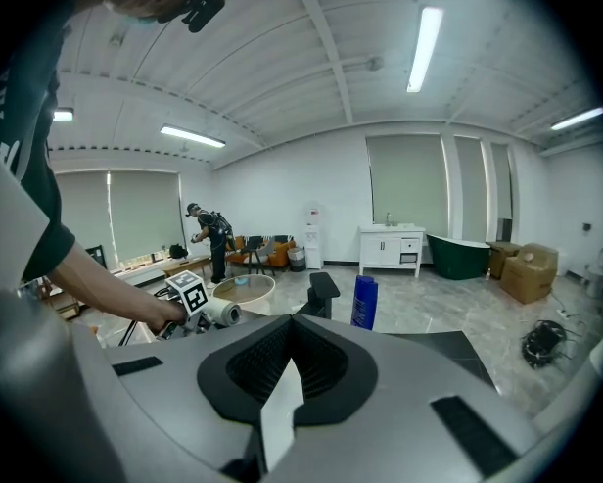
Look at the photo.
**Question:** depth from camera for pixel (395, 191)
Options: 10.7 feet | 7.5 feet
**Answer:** 7.5 feet

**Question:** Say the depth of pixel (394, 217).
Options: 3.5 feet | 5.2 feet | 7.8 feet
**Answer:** 7.8 feet

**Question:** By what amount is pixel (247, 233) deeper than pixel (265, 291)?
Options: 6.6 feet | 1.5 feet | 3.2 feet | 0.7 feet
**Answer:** 6.6 feet

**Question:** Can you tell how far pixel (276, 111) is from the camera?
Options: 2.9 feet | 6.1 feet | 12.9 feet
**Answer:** 6.1 feet

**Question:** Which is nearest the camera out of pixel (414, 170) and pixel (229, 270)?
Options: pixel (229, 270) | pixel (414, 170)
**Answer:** pixel (414, 170)

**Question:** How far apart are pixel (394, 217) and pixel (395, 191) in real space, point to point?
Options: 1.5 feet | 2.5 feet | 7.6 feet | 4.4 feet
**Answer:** 1.5 feet

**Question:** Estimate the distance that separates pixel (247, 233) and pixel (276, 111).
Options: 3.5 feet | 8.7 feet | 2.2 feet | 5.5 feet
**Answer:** 8.7 feet

